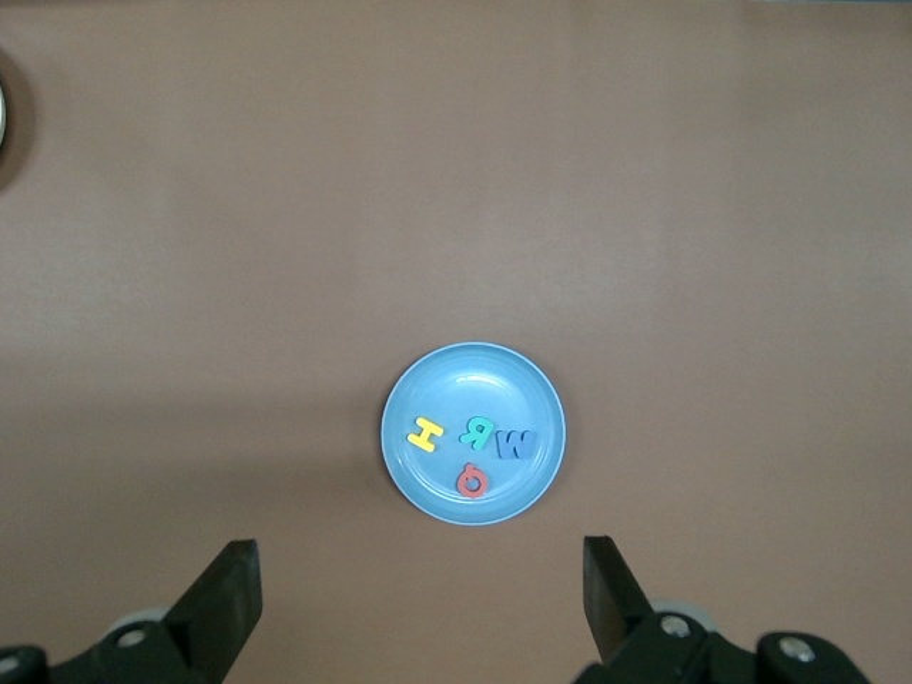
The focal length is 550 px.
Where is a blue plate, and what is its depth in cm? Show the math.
Position in the image: (473, 431)
Opposite edges: (408, 498), (538, 368)
Size in pixels = √((538 − 408)² + (498 − 368)²) = 184 px
Actual size ≈ 19.8 cm
Depth = focal length × actual size ÷ size in pixels = 550 × 19.8 ÷ 184 = 59.2 cm
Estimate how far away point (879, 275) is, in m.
0.623
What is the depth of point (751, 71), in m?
0.614
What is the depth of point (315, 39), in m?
0.599
